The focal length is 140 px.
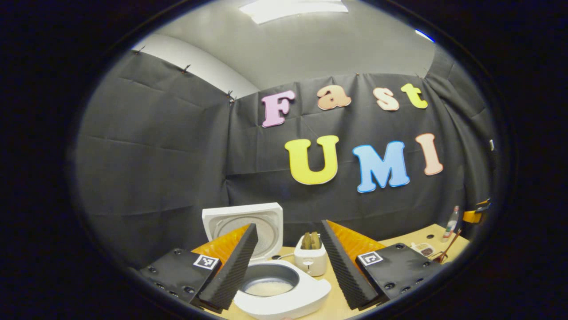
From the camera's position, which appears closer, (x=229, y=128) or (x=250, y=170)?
(x=250, y=170)

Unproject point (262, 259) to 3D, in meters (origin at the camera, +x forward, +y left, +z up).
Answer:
(0.430, 0.085, -0.435)

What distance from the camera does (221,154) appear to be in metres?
1.122

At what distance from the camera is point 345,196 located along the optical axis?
78.3 centimetres

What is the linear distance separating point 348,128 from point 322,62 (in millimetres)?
2204

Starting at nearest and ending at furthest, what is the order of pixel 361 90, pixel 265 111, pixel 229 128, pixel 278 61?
1. pixel 361 90
2. pixel 265 111
3. pixel 229 128
4. pixel 278 61

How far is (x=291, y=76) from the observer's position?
2.539 meters

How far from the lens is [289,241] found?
0.833 metres

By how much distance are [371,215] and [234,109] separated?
1564 millimetres

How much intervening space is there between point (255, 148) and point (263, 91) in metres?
0.678

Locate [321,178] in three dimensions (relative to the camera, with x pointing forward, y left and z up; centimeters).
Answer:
(85.0, -22.9, -11.5)

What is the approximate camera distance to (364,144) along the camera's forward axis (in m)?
0.796

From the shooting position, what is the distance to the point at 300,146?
938 mm

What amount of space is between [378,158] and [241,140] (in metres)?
1.051

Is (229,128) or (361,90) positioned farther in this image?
(229,128)

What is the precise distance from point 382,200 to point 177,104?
155.4cm

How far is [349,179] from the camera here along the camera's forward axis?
79.3 cm

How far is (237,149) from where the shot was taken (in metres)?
1.141

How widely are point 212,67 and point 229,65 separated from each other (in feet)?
1.800

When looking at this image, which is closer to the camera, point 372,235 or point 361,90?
point 372,235

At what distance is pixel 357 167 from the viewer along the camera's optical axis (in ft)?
2.587

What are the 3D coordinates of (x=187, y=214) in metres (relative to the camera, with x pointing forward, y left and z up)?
(0.717, 0.643, -0.390)

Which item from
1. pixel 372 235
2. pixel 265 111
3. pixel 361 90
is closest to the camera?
pixel 372 235
